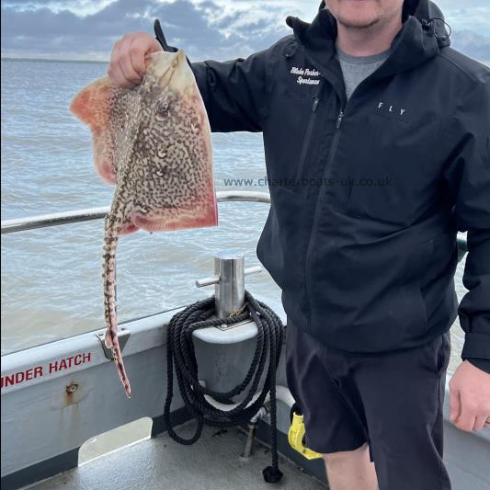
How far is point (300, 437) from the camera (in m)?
2.326
